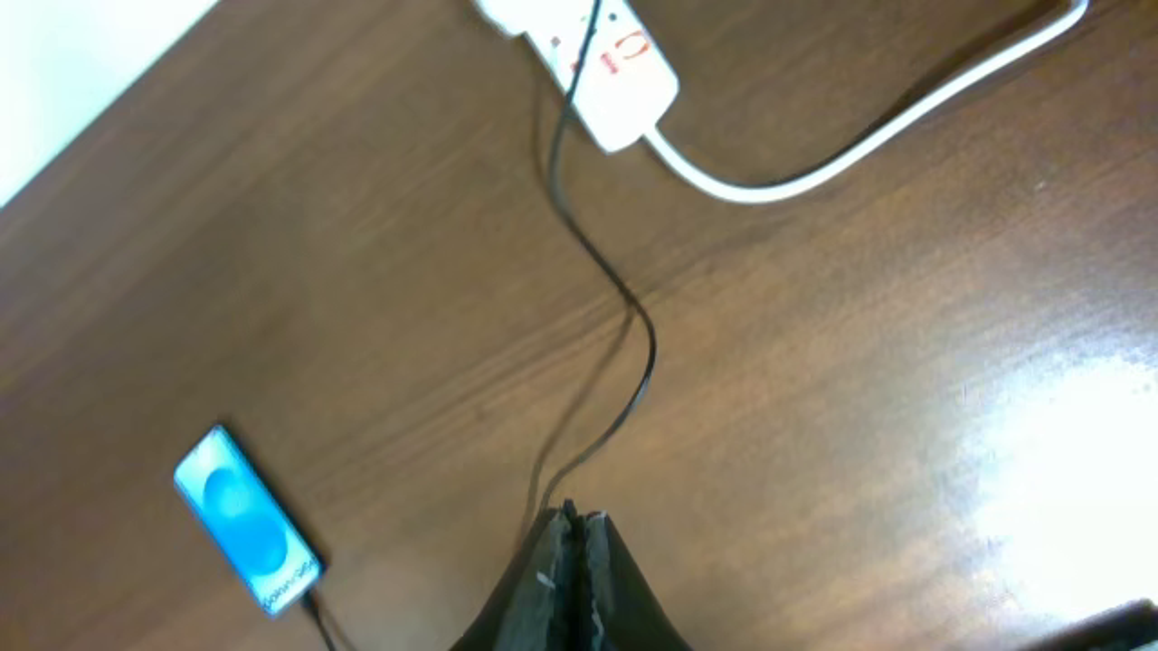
longest side of the phone at (243, 516):
158 mm
lens-to-phone at (243, 516) distance:
500 mm
